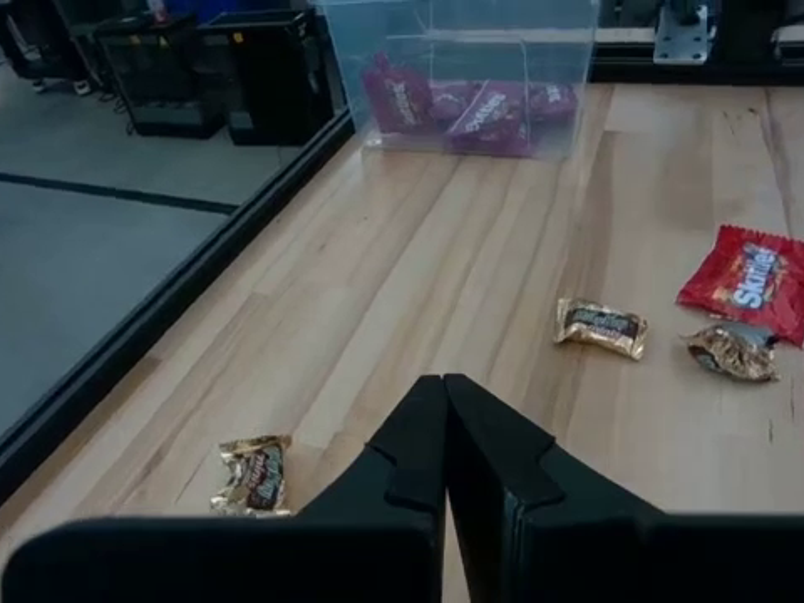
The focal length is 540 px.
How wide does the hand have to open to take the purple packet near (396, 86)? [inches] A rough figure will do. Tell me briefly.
The breadth of the purple packet near (396, 86) is about 2 inches.
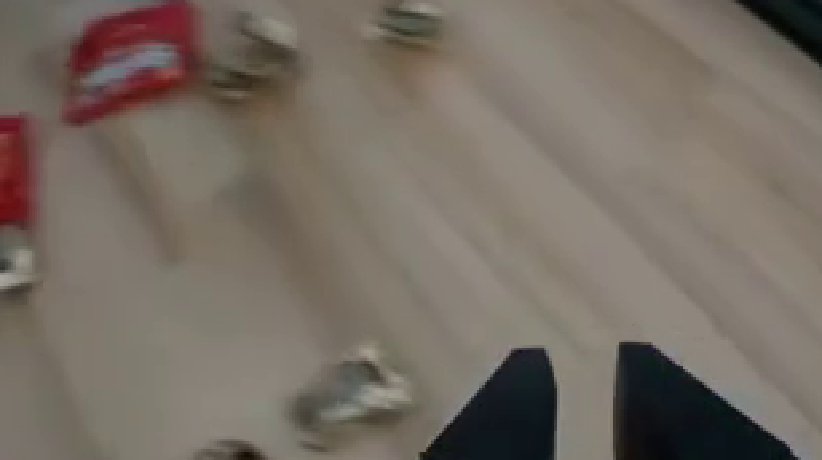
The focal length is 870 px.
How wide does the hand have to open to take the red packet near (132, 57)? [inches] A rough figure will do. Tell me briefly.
The breadth of the red packet near (132, 57) is about 3 inches.
